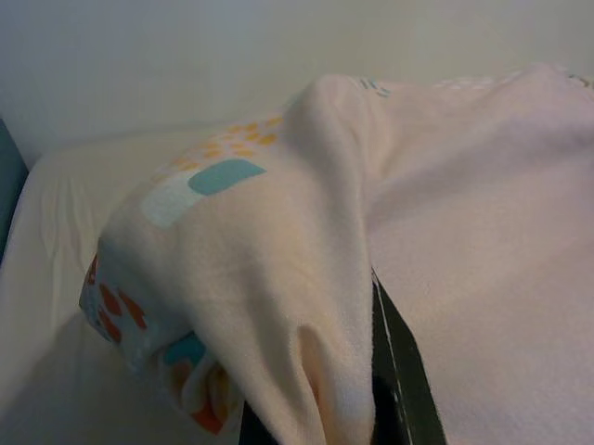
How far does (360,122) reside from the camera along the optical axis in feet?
0.42

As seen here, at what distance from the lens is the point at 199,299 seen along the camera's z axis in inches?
2.76

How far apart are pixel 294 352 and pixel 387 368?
0.056 feet

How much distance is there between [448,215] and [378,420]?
0.280 feet

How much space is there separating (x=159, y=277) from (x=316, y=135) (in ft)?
0.20

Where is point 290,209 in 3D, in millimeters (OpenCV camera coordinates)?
(-2, -3, 84)

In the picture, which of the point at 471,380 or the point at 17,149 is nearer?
the point at 471,380

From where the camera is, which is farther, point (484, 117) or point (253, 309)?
point (484, 117)

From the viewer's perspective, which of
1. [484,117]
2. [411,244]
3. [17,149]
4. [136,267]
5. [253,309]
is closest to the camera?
[253,309]

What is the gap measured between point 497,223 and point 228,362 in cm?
11.3

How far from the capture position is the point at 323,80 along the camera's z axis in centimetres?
14.1

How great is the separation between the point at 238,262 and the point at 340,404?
0.099 feet

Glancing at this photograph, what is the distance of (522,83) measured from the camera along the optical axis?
166 millimetres

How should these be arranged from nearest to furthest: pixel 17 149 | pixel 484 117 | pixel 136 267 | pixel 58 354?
1. pixel 136 267
2. pixel 484 117
3. pixel 58 354
4. pixel 17 149

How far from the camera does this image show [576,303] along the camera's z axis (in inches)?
4.60

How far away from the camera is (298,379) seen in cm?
6.2

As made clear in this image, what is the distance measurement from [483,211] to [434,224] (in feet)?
0.08

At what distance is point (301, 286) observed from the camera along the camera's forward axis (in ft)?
0.23

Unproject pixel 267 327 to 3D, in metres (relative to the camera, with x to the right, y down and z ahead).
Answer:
(-0.005, 0.018, 0.064)

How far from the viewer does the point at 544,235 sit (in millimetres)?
139

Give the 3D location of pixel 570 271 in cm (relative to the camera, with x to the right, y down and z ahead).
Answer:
(9.2, 1.7, 12.8)

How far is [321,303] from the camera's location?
0.07 metres

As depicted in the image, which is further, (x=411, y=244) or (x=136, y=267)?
(x=411, y=244)
